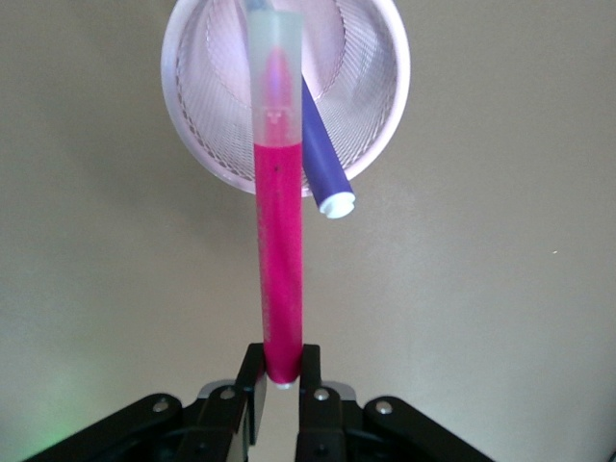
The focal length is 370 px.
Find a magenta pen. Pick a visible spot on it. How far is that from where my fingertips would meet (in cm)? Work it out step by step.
Where the fingertips would meet: at (285, 368), depth: about 16.4 cm
Magenta pen: at (274, 31), depth: about 9.6 cm
Forward = object depth - fingertip depth = 9.6 - 16.4 = -6.8 cm
Right of the fingertips: about 0.2 cm
Down from the fingertips: about -11.2 cm
Straight-line distance = sqrt(forward^2 + right^2 + down^2) = sqrt((-6.8)^2 + 0.2^2 + (-11.2)^2) = 13.1 cm
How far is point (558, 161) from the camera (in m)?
0.29
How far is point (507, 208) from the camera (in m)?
0.31
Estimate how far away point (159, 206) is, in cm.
26.5
